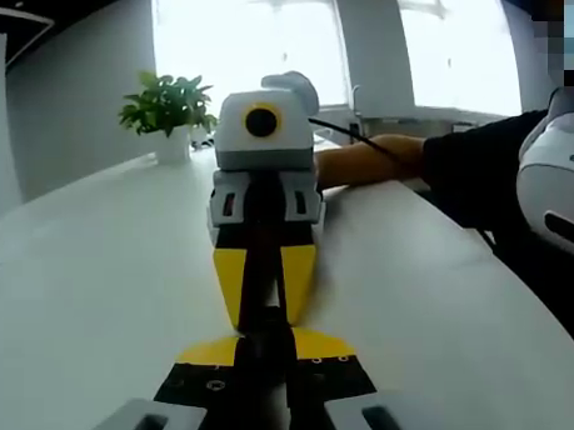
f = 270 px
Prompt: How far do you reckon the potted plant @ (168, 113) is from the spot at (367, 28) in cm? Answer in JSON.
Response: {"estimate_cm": 205.4}

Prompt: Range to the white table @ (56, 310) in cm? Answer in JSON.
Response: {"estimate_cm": 14.1}

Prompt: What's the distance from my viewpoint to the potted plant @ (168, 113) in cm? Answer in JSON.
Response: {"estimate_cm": 81.9}

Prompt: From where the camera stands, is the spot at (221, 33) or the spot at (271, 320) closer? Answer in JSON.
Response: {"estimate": "spot at (271, 320)"}

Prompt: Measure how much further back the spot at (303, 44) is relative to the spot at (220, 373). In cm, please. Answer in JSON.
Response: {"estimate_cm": 201.4}

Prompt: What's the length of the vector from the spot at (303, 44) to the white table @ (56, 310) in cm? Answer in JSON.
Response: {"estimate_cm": 257.8}

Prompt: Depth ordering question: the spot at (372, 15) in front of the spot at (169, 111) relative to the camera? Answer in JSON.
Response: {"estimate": false}

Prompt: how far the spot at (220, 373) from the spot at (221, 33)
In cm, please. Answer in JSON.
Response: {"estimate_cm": 267.2}

